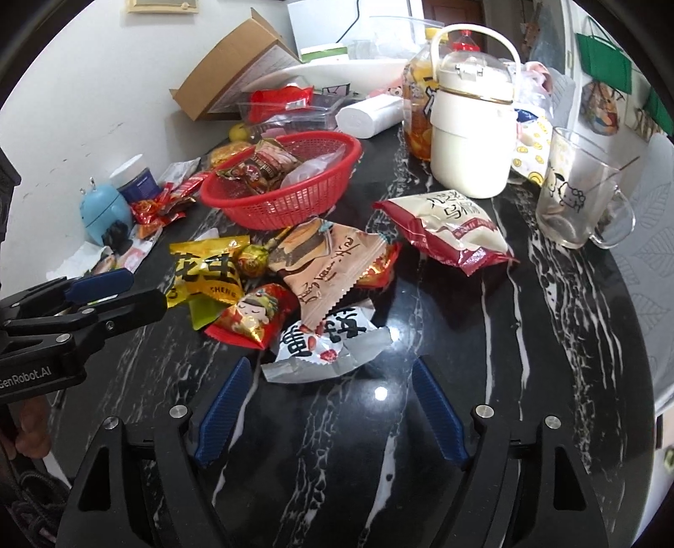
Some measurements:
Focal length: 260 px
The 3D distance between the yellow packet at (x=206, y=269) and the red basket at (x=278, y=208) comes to 3.1 inches.
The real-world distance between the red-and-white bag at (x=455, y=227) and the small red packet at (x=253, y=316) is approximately 6.0 inches.
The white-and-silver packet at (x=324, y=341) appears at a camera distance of 5.7 inches.
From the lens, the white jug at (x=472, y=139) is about 7.6 inches away.
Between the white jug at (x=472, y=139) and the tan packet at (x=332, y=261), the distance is 7.5 inches.
